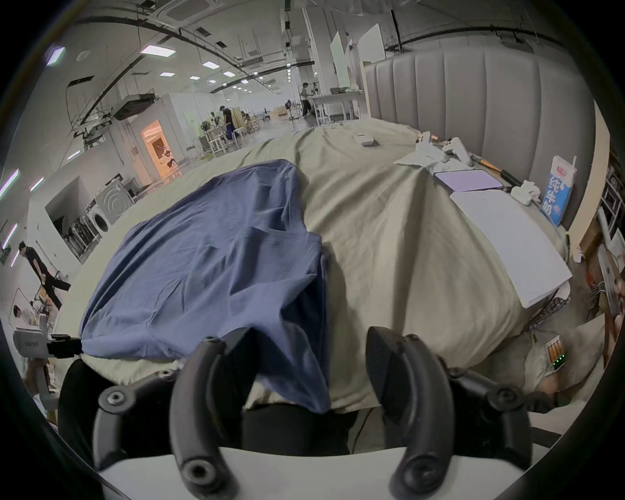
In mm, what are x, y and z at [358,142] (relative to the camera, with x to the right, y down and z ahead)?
(141, -335, 501)

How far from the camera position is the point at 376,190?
11.25 inches

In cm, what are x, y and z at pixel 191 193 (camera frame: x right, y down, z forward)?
(-33.8, -15.8, 43.0)

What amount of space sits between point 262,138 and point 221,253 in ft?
15.819

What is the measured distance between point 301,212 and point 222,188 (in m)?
0.269

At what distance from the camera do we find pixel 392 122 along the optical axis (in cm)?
67.6

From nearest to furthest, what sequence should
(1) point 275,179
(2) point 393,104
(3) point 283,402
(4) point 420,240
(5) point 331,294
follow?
1. (3) point 283,402
2. (5) point 331,294
3. (4) point 420,240
4. (1) point 275,179
5. (2) point 393,104

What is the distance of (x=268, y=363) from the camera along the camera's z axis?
103 millimetres

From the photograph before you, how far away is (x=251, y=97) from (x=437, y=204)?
7.399 m

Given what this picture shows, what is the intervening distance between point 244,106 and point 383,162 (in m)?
7.218

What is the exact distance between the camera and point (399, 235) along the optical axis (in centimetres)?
18.5

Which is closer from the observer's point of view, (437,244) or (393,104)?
(437,244)

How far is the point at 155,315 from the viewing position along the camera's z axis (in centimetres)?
17.7

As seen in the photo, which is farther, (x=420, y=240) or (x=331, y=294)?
(x=420, y=240)

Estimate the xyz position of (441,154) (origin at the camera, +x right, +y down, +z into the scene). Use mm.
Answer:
(313, -232, 339)

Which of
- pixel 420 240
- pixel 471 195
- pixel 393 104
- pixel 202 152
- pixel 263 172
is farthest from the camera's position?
pixel 202 152

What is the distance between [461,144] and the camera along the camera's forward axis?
0.328 m

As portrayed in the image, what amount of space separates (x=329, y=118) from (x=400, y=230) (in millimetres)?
5508

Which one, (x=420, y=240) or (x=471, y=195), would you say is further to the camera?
(x=471, y=195)

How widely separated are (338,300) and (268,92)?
293.41 inches

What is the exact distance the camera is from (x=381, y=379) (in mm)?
79

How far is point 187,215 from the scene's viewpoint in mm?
388

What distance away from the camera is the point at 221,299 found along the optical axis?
0.187 m
